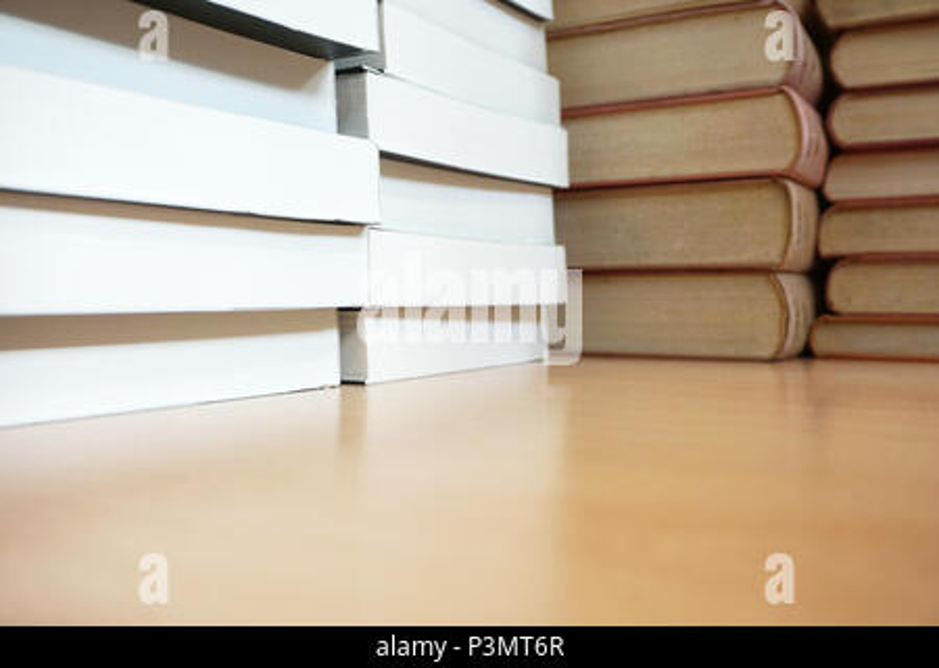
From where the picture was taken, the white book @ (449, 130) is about 73.5 cm away.
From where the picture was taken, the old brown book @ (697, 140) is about 82.2 cm away.
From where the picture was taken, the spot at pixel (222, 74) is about 62.7 cm away.
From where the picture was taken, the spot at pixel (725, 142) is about 81.3 cm away.
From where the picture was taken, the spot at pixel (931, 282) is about 82.9 cm away.
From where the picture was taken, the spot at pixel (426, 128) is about 71.7 cm away.
